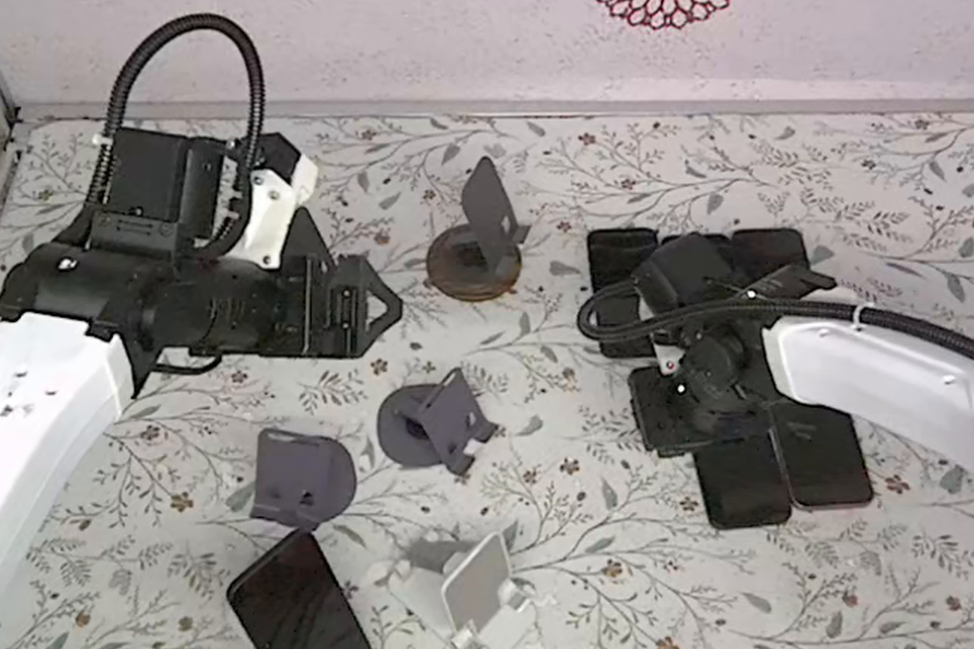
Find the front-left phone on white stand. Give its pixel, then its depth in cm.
(297, 618), 104.1 cm
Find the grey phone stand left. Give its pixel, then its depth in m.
(304, 482), 0.906 m
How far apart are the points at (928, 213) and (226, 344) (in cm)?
77.3
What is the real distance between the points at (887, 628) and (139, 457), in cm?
63.4
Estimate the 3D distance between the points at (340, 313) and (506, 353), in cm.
34.8
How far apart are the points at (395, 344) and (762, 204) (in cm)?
40.9
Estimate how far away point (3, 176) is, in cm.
121.2
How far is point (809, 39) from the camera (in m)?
1.231
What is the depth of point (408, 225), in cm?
114.5
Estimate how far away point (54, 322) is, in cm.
54.9
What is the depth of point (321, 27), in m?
1.207
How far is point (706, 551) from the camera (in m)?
0.919
